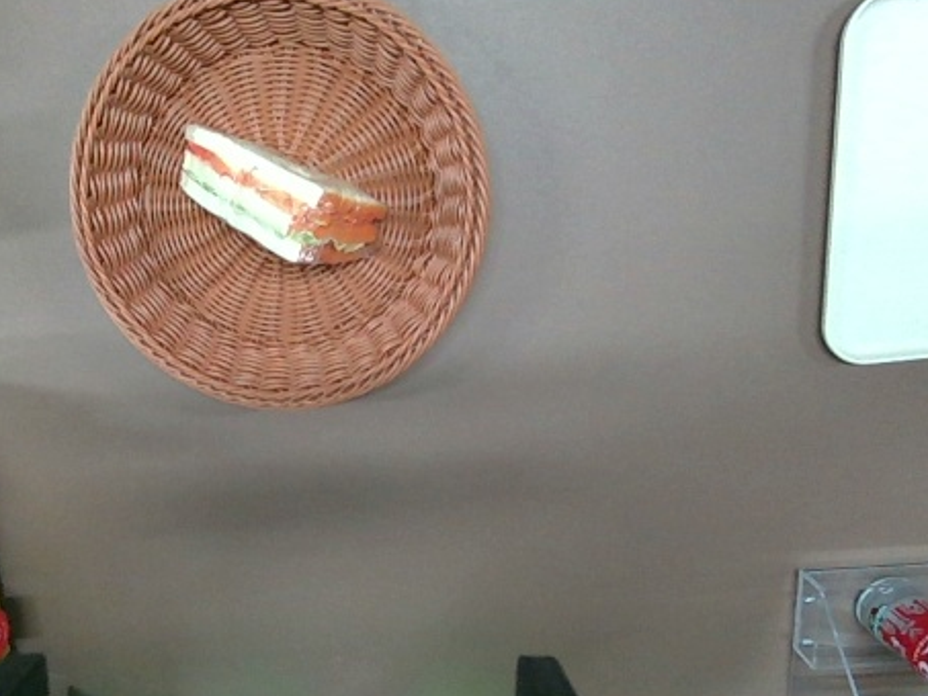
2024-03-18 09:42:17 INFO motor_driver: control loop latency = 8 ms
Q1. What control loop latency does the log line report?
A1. 8 ms

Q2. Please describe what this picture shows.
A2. The picture shows a grey surface seen from above, with a sandwich in a round wicker basket, a white tray at the right edge, and a red and silver can in a clear container at the lower right.

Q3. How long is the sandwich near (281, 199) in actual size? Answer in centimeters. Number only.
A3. 14.7

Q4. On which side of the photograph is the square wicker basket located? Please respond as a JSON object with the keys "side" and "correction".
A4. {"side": "left", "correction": "The wicker basket is round, not square."}

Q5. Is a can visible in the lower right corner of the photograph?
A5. Yes, it is.

